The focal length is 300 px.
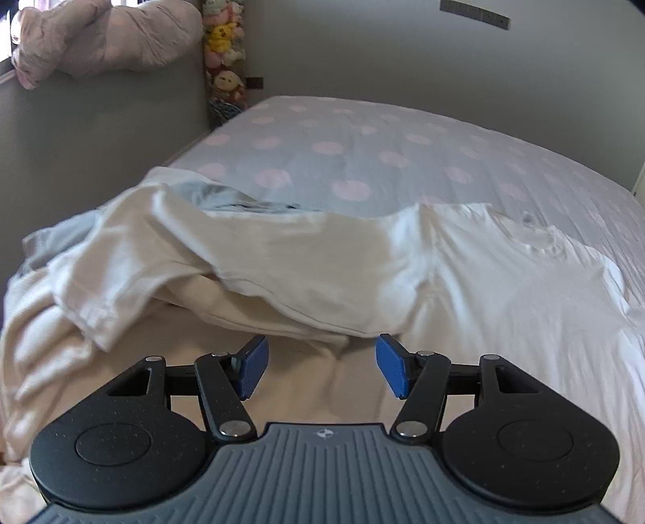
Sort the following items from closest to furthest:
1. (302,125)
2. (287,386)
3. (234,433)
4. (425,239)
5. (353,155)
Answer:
(234,433)
(287,386)
(425,239)
(353,155)
(302,125)

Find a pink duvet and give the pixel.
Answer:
(100, 36)

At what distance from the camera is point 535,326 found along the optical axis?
33.0 centimetres

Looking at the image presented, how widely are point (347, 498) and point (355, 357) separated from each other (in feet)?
0.895

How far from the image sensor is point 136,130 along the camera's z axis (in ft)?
3.869

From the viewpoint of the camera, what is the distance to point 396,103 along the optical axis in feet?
5.176

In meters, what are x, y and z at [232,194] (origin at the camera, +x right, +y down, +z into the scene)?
(-0.150, -0.122, 0.467)

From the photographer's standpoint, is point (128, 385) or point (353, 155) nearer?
point (128, 385)

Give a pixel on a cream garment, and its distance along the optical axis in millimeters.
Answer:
(306, 387), 261 millimeters

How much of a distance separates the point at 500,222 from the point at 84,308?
1.938 ft

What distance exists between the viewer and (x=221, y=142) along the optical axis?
691mm

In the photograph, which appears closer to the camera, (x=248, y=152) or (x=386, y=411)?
(x=386, y=411)

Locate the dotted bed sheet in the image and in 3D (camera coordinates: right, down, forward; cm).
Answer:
(363, 161), at (8.0, -22.9, 60.8)

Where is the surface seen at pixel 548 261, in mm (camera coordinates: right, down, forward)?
(385, -13, 416)

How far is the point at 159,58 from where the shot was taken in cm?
99.8

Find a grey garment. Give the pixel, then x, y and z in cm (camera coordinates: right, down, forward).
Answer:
(226,198), at (-15.9, -11.5, 46.0)

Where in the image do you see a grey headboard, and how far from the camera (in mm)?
(100, 133), 963 mm

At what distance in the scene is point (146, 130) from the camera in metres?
1.251

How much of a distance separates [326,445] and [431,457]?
0.071 ft

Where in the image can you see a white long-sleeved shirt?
(503, 290)

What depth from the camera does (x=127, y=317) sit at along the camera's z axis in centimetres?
16.4

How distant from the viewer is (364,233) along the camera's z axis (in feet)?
1.428

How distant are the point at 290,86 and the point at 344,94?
0.355 m
